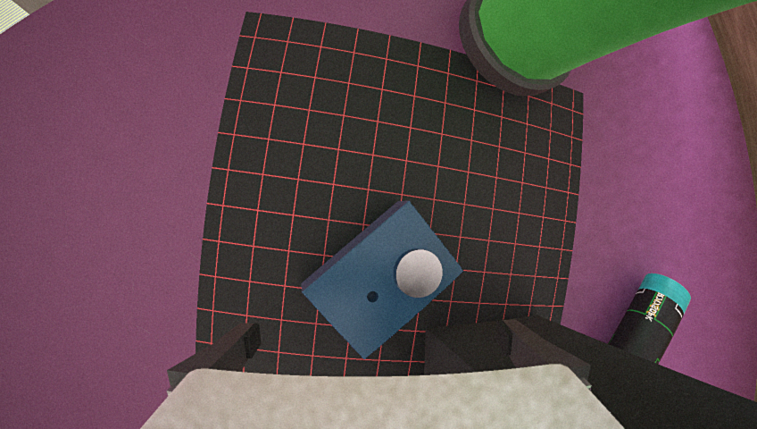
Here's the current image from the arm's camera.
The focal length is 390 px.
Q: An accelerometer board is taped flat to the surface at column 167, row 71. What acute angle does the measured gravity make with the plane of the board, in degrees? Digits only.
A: 90
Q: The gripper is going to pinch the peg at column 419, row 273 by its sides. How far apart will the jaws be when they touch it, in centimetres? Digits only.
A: 2.6
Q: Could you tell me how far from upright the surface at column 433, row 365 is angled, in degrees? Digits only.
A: 0
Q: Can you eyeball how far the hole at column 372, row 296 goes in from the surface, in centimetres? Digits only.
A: 0.7
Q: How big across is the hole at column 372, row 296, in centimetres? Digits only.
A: 0.6
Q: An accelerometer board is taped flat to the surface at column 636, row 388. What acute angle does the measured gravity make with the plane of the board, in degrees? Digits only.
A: 0
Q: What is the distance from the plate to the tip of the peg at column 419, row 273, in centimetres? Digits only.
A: 0.7
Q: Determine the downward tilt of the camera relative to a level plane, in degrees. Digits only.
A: 78
